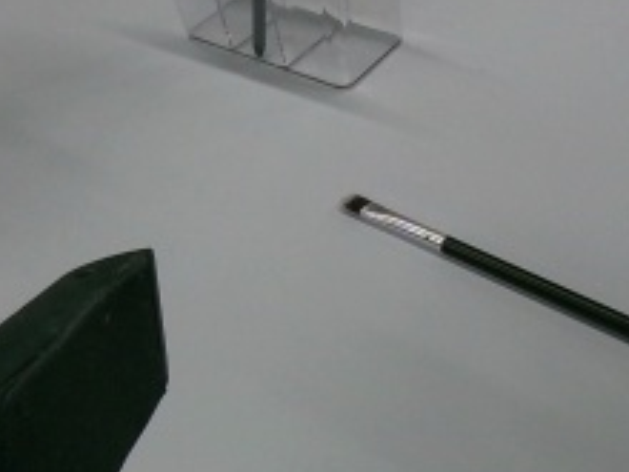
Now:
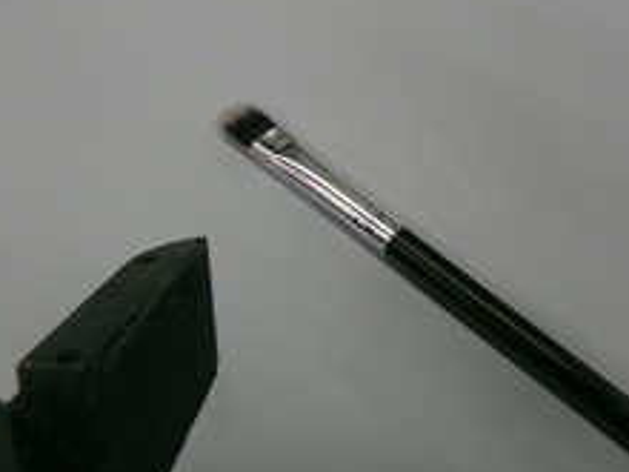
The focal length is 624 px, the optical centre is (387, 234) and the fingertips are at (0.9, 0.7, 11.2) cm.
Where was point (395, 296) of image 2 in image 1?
[450, 275]
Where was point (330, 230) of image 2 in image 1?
[404, 246]
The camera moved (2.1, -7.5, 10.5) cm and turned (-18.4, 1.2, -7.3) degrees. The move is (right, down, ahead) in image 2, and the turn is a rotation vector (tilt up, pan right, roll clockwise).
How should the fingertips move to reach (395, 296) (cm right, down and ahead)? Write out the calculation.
Match in image 1: (450, 275)
Lens distortion: small
Corrected for the turn = (450, 275) rotated by (18.4, -1.2, 7.3) degrees = (446, 79)
Disparity in y = 79 - 296 = -217 px
Pixels from centre = 79 - 234 = -155 px
Depth = (focal length * move down - pixels from centre * move ahead) / disparity = (624 * (-7.5) - (-155) * 10.5) / (-217) = (-4680 - (-1627.5)) / (-217) = -3052.5 / (-217) = 14.1 cm
Right of the camera = (x - centre x) * depth / focal length = (395 - 387) * 14.1 / 624 = 0.2 cm
Down from the camera = (y - centre y) * depth / focal length = (296 - 234) * 14.1 / 624 = 1.4 cm
From the fingertips = (right, down, depth) - fingertips = (0.2, 1.4, 14.1) - (0.9, 0.7, 11.2) = (-0.7, 0.7, 2.9) cm
Between the fingers? no
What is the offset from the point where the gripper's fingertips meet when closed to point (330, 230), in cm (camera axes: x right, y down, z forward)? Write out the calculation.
Match in image 1: (404, 246)
Lens distortion: small
Corrected for the turn = (404, 246) rotated by (18.4, -1.2, 7.3) degrees = (403, 42)
Disparity in y = 42 - 230 = -188 px
Pixels from centre = 42 - 234 = -192 px
Depth = (focal length * move down - pixels from centre * move ahead) / disparity = (624 * (-7.5) - (-192) * 10.5) / (-188) = (-4680 - (-2016)) / (-188) = -2664 / (-188) = 14.2 cm
Right of the camera = (x - centre x) * depth / focal length = (330 - 387) * 14.2 / 624 = -1.3 cm
Down from the camera = (y - centre y) * depth / focal length = (230 - 234) * 14.2 / 624 = -0.1 cm
From the fingertips = (right, down, depth) - fingertips = (-1.3, -0.1, 14.2) - (0.9, 0.7, 11.2) = (-2.2, -0.8, 3.0) cm
Between the fingers? no
